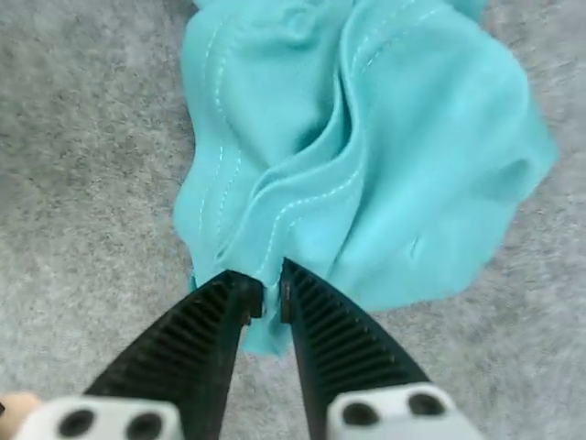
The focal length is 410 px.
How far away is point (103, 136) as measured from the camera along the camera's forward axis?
0.533 feet

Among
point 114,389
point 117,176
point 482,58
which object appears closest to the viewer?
point 114,389

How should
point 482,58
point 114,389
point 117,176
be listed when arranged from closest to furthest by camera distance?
point 114,389 → point 482,58 → point 117,176

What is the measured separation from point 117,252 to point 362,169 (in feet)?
0.384

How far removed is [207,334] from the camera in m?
0.100

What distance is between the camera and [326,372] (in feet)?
0.296

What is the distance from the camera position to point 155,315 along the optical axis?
0.200 metres

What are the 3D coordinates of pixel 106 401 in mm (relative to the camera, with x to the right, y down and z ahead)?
(-33, 34, 76)

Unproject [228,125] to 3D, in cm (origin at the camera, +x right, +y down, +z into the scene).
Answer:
(-1.9, -2.9, 13.4)

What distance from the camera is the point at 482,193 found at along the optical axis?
13.3 cm

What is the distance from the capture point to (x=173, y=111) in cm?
15.9

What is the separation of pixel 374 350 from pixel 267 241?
0.176ft

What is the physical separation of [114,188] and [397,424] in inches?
5.61

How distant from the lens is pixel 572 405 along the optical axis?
0.753 feet

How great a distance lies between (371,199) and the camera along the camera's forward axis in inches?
5.20

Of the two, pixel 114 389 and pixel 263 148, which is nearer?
pixel 114 389

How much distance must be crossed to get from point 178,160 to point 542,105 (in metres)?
0.142

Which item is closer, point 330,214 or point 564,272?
point 330,214

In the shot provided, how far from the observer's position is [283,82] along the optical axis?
5.06 inches

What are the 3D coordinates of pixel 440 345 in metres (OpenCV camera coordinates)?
(0.077, 0.066, 0.209)

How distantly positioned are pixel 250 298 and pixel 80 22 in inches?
4.44

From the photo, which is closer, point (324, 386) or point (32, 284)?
point (324, 386)

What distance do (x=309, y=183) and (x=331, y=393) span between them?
2.53 inches
